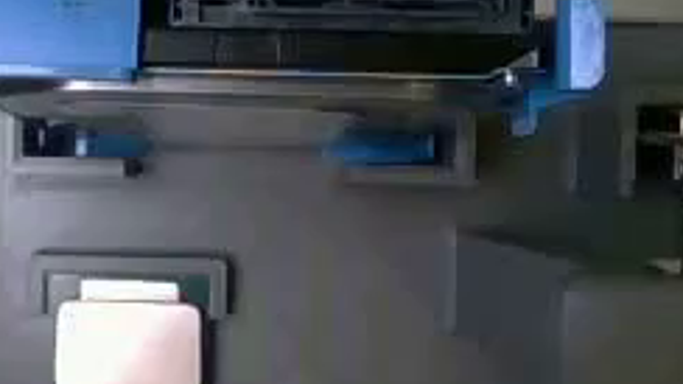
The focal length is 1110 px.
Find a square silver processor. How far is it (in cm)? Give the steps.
Position in the image: (127, 354)
Edge pixels: (57, 374), (200, 374)
Size in pixels = 200 - 57 = 143 px
Real size ≈ 4.1 cm
Depth = focal length × real size / size in pixels = 1110 × 4.1 / 143 = 31.8 cm
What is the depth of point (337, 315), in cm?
33.3
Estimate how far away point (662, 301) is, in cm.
19.4
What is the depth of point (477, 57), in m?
0.182
